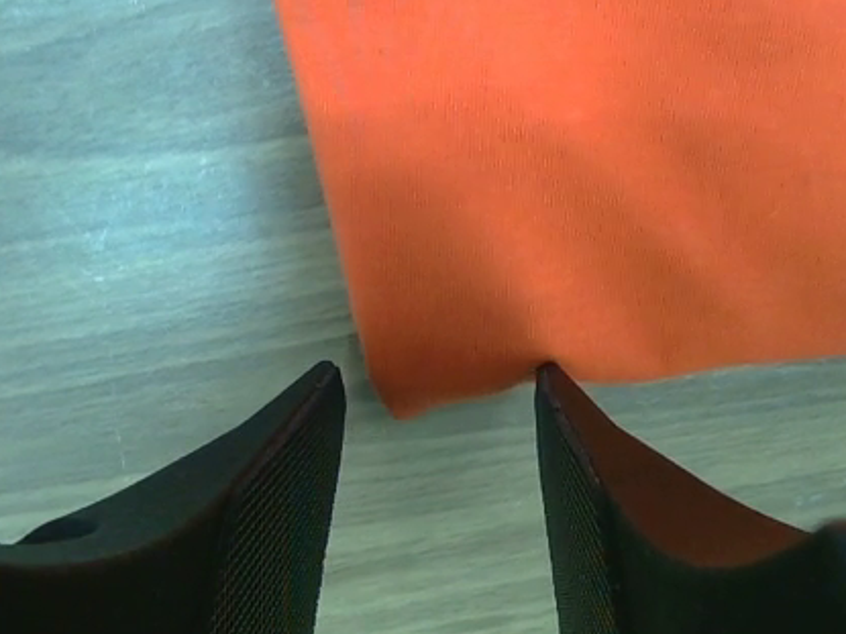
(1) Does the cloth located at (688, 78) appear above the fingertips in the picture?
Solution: yes
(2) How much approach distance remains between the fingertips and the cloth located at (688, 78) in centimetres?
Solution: roughly 3.0 centimeters
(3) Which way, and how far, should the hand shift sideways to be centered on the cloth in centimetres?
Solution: 4.3 centimeters to the right
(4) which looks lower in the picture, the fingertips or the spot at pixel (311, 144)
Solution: the fingertips
